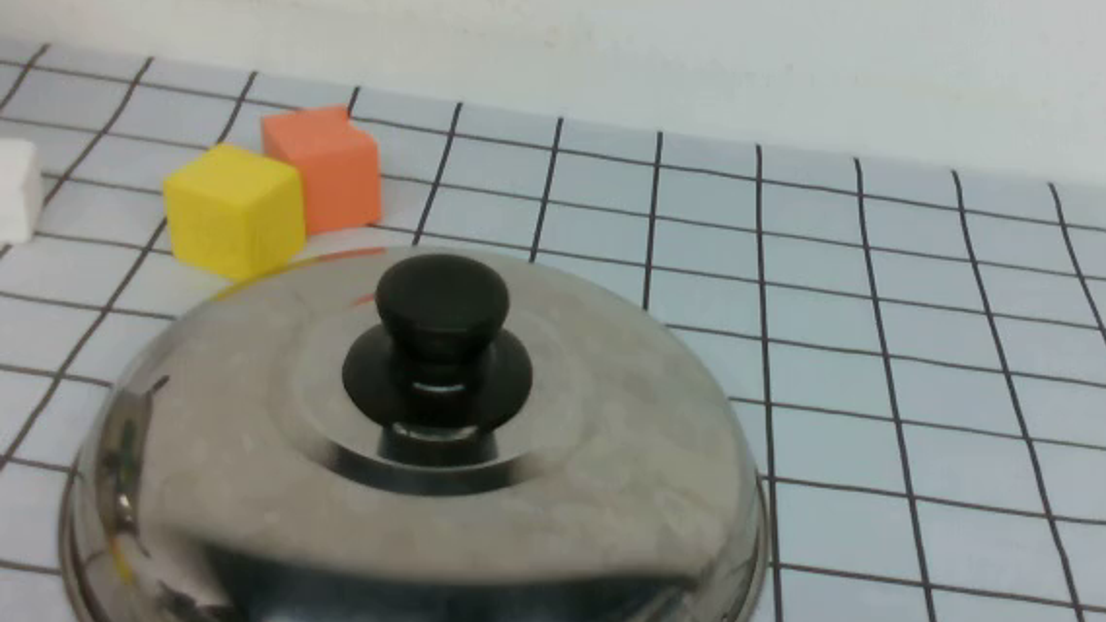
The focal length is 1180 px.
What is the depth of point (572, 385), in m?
0.365
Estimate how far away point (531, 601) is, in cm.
31.0
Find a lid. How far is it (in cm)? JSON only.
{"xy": [413, 523], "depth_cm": 31.5}
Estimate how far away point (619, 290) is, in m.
0.483
